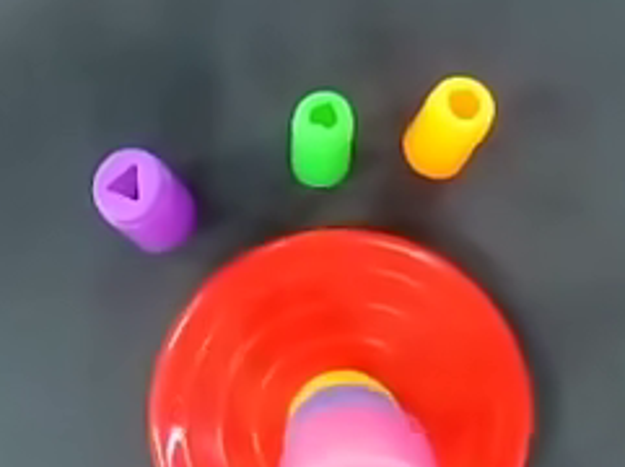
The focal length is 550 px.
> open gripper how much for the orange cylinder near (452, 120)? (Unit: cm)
2.8
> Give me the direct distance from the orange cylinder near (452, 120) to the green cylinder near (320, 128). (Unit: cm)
5.3
